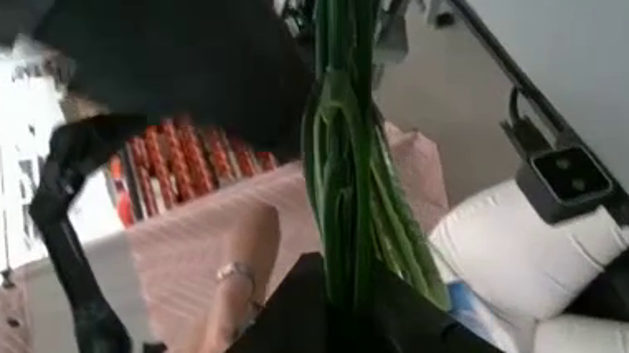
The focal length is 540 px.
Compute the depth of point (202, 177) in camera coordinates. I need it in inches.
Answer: around 136.4 inches
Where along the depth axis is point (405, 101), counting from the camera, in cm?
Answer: around 232.3 centimetres
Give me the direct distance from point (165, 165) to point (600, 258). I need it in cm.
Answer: around 316.4 centimetres
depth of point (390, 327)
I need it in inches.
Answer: around 2.9 inches
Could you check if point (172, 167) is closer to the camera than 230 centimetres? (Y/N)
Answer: N
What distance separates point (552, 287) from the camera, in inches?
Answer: around 29.5 inches
